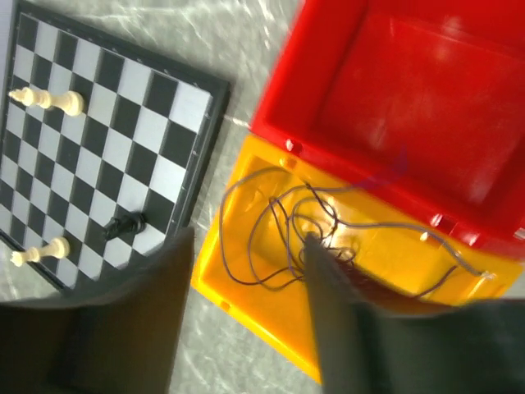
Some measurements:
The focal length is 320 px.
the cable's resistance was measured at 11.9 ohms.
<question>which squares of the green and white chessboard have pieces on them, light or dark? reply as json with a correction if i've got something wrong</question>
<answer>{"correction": "the chessboard is black and white, not green and white"}</answer>
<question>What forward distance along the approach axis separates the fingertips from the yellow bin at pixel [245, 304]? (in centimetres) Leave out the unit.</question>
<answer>0.6</answer>
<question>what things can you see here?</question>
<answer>a chessboard with a few chess pieces, a red bin, a yellow bin, a dark cable and the blurry gripper fingers, all over a grey marbled surface.</answer>
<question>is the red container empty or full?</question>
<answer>looks empty</answer>
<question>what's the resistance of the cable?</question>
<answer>11.9 ohms</answer>
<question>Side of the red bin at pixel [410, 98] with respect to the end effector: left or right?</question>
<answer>right</answer>
